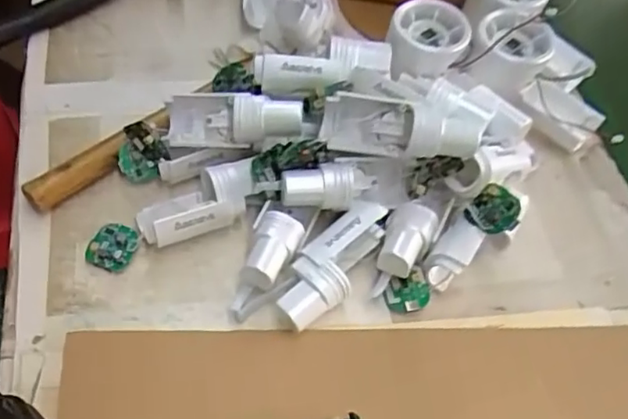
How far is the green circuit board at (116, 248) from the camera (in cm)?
39.6
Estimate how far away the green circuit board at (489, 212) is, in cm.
38.1
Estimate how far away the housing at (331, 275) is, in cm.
37.9
